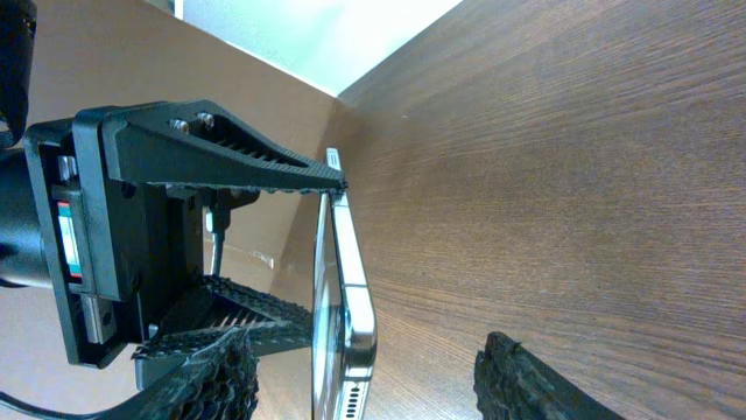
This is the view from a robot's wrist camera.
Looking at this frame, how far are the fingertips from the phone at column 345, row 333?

approx 2.1 centimeters

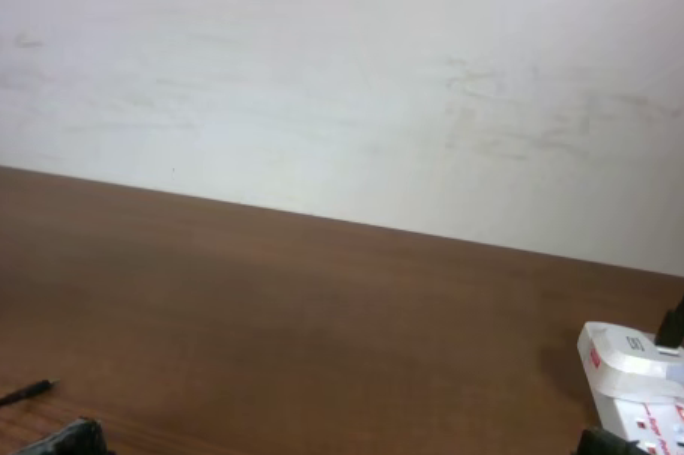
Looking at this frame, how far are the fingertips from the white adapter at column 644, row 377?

approx 30.9 centimeters

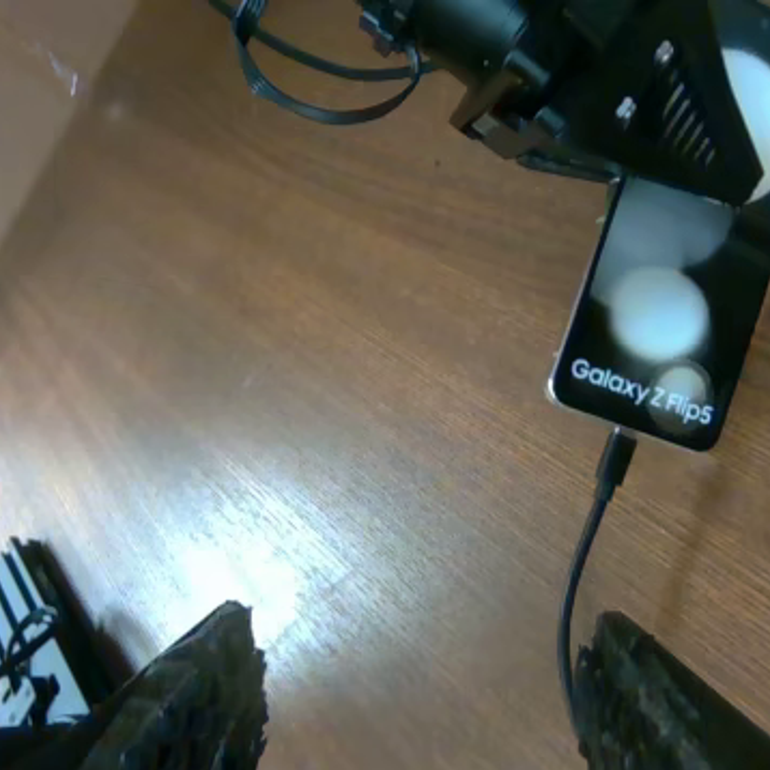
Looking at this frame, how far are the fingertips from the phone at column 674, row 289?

approx 17.4 centimeters

